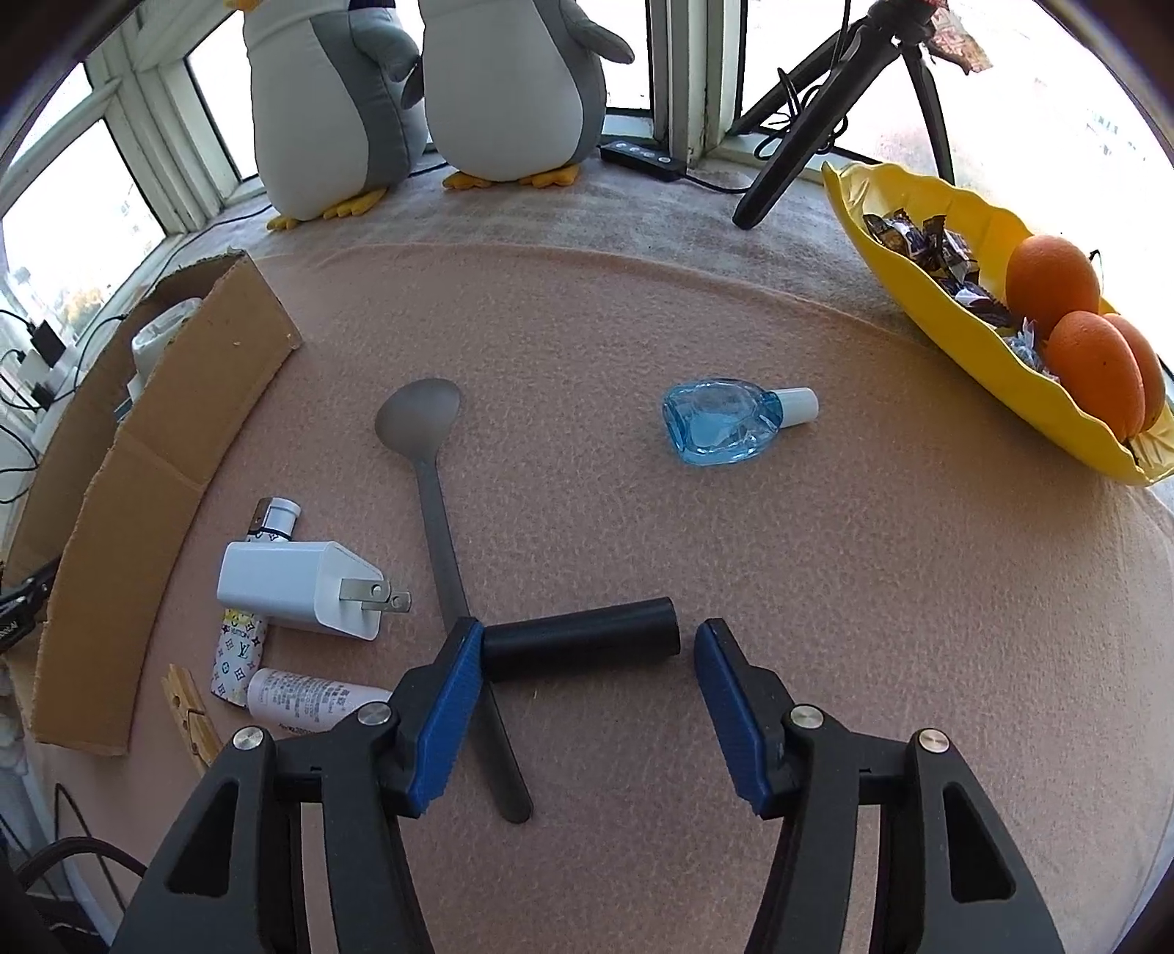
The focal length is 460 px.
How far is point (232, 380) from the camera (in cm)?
16.1
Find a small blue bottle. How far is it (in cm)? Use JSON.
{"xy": [715, 419], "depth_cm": 13.7}
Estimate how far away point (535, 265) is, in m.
0.205
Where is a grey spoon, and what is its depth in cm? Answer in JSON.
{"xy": [413, 422], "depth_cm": 16.2}
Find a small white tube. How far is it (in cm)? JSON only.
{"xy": [303, 704], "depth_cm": 10.5}
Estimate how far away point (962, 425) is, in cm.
14.7
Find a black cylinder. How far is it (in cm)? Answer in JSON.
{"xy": [629, 634], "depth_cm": 11.4}
